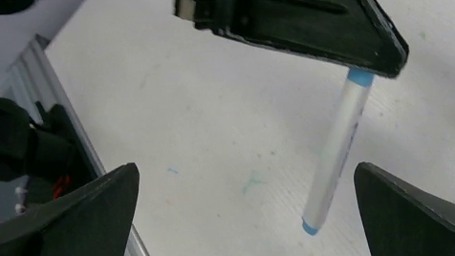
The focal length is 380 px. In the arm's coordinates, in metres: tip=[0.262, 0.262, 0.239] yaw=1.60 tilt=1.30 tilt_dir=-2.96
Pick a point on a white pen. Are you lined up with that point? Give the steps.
White pen: at (357, 86)
Spot straight below the gripper: (370, 209)
Gap right in the image ≈ 0.039 m, after correcting for the viewing angle (in raw pixels, the point is left of the landing spot)
Gap up in the image ≈ 0.034 m
Image right, in the arm's axes = (cos(yaw), sin(yaw)) = (cos(1.60), sin(1.60)) = (-0.029, 1.000)
Image up, in the arm's axes = (-sin(yaw), cos(yaw)) = (-1.000, -0.029)
Move = gap right × image right + gap up × image up = 0.039 × (-0.029, 1.000) + 0.034 × (-1.000, -0.029) = (-0.035, 0.038) m
New position = tip + move = (0.262, 0.262) + (-0.035, 0.038) = (0.227, 0.300) m
Distance to move = √((-0.035)² + 0.038²) = 0.052 m
Lined up (within 0.02 m)? 0.052 ≥ 0.02, so no
